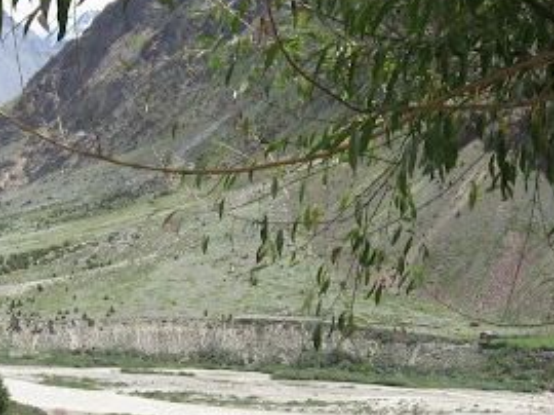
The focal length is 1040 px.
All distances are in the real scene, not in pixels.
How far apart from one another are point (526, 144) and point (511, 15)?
1.54 feet

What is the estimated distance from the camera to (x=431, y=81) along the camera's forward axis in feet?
11.7

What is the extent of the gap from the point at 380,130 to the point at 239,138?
1379 millimetres

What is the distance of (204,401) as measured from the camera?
172ft

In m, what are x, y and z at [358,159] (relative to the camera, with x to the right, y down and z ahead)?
(0.22, -0.13, 2.84)

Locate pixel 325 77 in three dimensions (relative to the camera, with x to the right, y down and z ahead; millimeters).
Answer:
(196, -534, 4250)

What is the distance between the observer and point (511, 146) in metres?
3.72

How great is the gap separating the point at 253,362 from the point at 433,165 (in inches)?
2613

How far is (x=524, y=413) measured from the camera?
45374 millimetres

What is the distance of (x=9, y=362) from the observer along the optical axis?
67752 millimetres

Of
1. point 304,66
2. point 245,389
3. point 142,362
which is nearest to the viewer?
point 304,66

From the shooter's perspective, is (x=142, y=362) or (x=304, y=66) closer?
(x=304, y=66)

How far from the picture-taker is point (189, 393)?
2171 inches

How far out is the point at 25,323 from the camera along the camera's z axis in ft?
254

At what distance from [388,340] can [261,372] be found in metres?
8.12

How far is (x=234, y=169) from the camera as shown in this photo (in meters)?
2.81

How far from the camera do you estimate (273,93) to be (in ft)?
14.6

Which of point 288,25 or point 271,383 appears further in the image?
point 271,383

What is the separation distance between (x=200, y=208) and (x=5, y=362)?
220 ft

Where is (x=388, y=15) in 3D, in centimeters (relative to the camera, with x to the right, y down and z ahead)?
(43, -75, 405)

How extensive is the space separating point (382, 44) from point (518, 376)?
56.5 m

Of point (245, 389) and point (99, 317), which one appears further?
point (99, 317)

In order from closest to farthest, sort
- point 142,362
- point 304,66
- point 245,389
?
point 304,66 < point 245,389 < point 142,362
